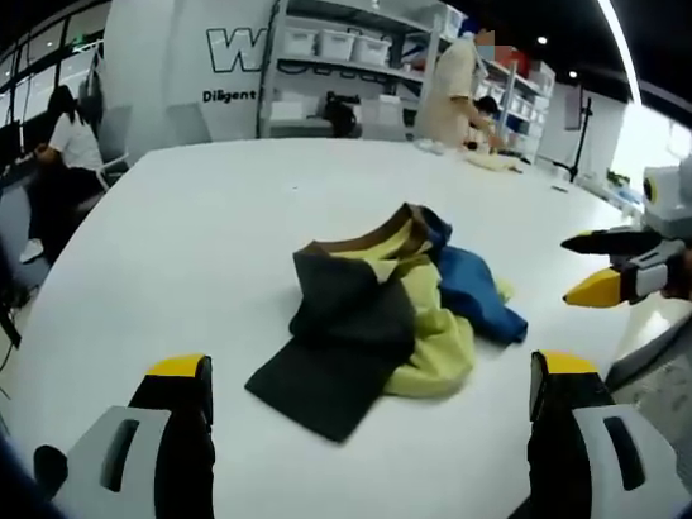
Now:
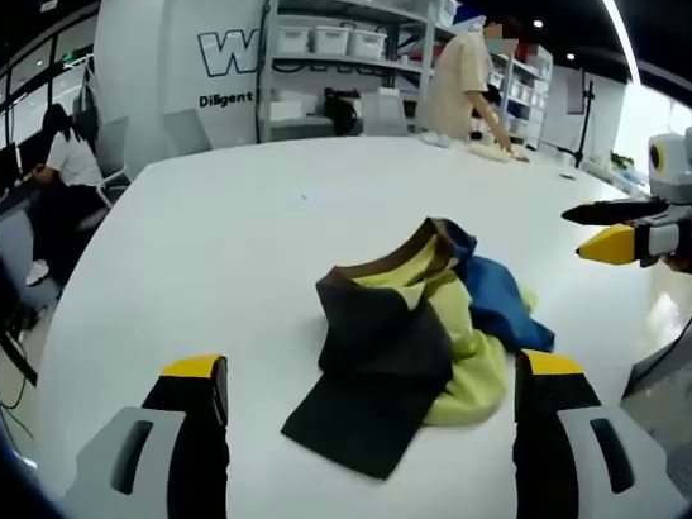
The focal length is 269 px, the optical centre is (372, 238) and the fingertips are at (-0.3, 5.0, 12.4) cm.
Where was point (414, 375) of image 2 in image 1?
[378, 341]
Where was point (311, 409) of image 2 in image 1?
[278, 369]
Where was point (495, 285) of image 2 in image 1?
[469, 272]
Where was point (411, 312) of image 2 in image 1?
[381, 284]
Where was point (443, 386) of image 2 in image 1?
[407, 358]
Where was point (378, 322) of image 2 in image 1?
[348, 290]
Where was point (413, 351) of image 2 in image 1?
[378, 320]
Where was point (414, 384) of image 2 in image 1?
[377, 350]
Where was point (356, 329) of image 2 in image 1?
[327, 296]
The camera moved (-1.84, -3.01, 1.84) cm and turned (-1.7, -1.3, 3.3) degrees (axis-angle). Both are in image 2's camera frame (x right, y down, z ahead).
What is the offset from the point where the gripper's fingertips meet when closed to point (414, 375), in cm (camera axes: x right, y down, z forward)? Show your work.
Same point in image 1: (378, 341)
Lens distortion: too large to triangulate
Depth ~ 18.4 cm
Right of the camera ~ 3.2 cm
Down from the camera ~ 10.4 cm
Offset = (right, down, depth) - fingertips = (3.2, 10.4, 18.4) - (-0.3, 5.0, 12.4) = (3.5, 5.4, 6.0) cm
Is that point where the fingertips would close? no
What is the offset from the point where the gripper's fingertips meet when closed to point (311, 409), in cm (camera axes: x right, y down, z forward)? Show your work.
Same point in image 1: (278, 369)
Lens distortion: too large to triangulate
Depth ~ 17.5 cm
Right of the camera ~ -4.8 cm
Down from the camera ~ 13.3 cm
Offset = (right, down, depth) - fingertips = (-4.8, 13.3, 17.5) - (-0.3, 5.0, 12.4) = (-4.5, 8.3, 5.1) cm
Is that point where the fingertips would close? no
